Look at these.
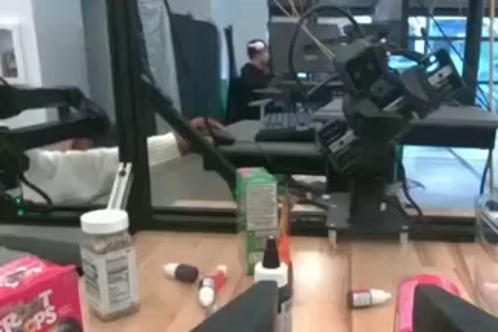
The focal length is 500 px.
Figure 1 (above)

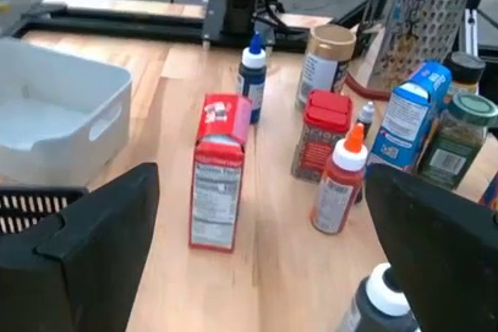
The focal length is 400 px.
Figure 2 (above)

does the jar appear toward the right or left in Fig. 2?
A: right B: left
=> A
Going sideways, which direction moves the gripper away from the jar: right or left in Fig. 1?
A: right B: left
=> A
